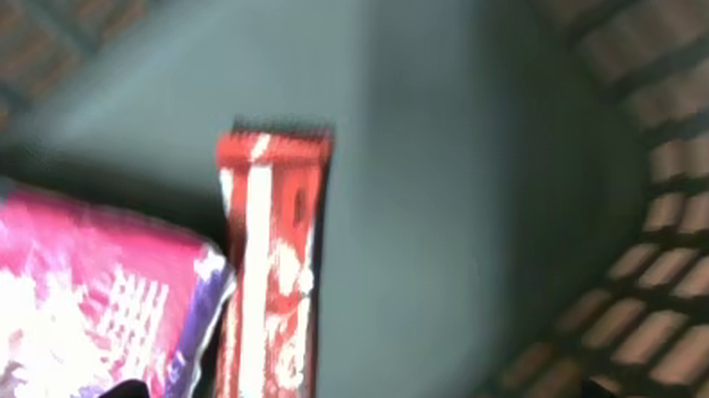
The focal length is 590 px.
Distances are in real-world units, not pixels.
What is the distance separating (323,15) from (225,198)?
10.0 centimetres

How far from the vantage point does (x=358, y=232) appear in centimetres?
27.8

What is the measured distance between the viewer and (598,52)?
27.8 centimetres

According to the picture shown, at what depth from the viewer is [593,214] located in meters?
0.291

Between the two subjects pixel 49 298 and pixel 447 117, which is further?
pixel 447 117

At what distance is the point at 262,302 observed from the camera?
0.255 meters

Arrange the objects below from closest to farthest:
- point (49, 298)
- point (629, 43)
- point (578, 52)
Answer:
point (49, 298) → point (629, 43) → point (578, 52)

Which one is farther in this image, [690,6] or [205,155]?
[205,155]

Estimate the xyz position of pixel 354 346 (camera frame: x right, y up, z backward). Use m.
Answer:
(0.000, -0.070, -0.274)

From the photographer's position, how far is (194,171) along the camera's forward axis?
27.1 centimetres

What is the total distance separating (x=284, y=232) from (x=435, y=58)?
0.114 metres

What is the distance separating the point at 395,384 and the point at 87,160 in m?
0.176

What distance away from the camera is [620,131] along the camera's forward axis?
11.62 inches

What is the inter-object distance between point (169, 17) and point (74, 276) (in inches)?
5.03

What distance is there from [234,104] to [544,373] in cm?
18.4

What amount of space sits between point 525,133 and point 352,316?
0.124 metres

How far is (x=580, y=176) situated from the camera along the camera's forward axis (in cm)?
29.2

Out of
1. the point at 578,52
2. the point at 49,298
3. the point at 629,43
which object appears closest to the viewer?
the point at 49,298

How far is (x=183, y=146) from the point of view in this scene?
0.888ft

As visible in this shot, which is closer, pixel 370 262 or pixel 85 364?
pixel 85 364

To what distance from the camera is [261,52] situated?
278 millimetres

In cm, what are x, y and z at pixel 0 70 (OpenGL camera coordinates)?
(-13.5, 4.9, -22.2)

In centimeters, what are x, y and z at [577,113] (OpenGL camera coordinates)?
(11.2, 4.3, -29.3)
